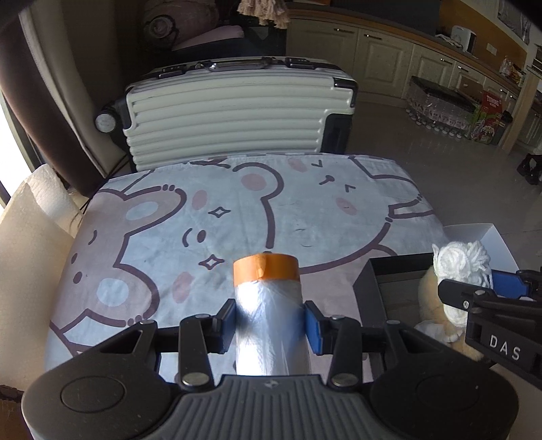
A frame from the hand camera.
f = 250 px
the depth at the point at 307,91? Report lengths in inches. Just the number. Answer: 16.2
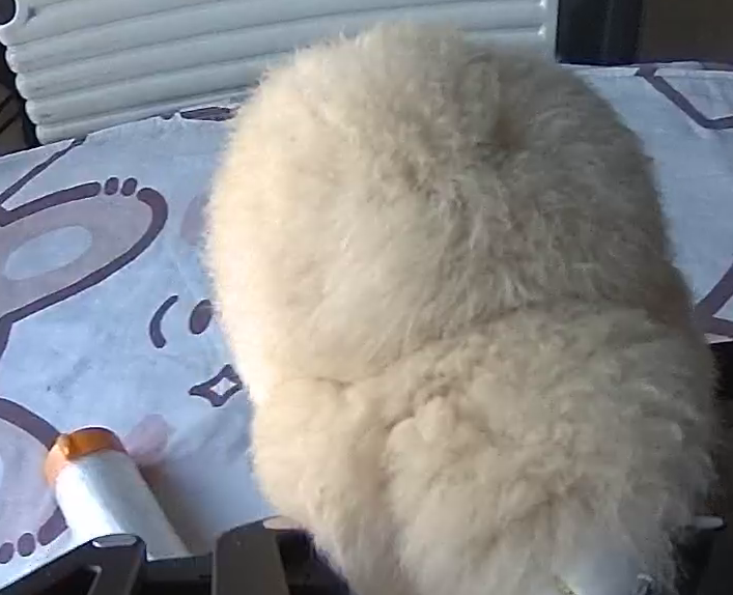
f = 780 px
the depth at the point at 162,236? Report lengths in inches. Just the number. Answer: 19.2
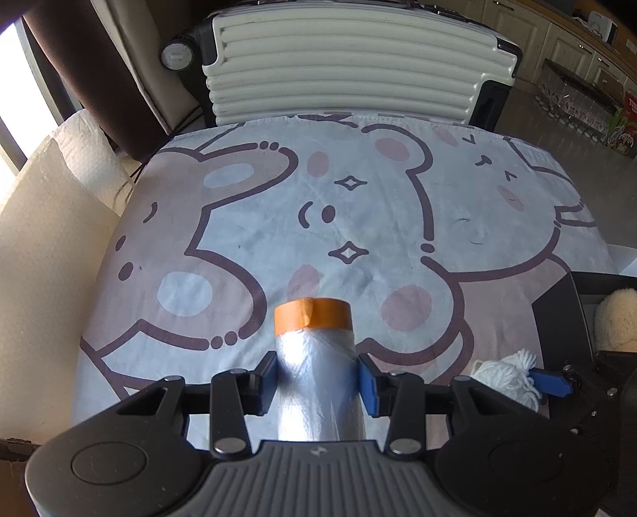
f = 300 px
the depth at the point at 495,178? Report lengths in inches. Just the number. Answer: 13.5
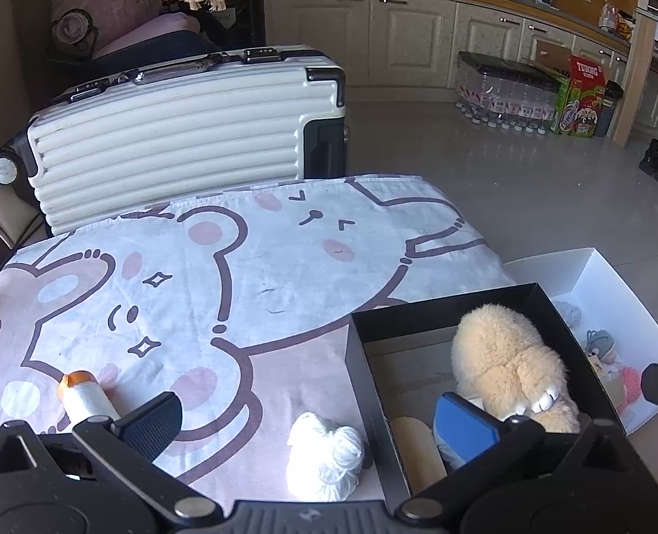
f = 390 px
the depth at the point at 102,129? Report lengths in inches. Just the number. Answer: 17.1
